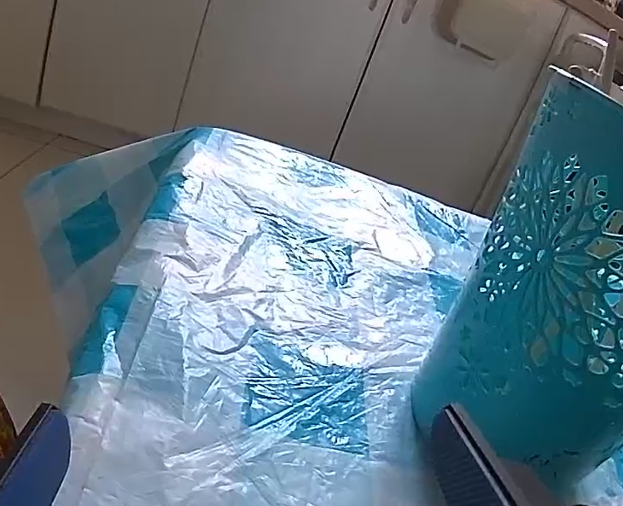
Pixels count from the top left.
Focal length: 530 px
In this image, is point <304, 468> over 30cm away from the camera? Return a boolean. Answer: false
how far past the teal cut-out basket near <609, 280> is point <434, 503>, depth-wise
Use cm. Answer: 3.9
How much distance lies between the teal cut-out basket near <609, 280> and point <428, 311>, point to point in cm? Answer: 16.3
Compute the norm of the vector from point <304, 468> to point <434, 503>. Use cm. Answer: 5.7
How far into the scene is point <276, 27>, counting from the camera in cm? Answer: 107.2
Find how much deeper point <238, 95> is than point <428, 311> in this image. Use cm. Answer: 84.9
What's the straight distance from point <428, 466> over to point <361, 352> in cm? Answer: 6.8
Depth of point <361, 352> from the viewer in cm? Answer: 25.2
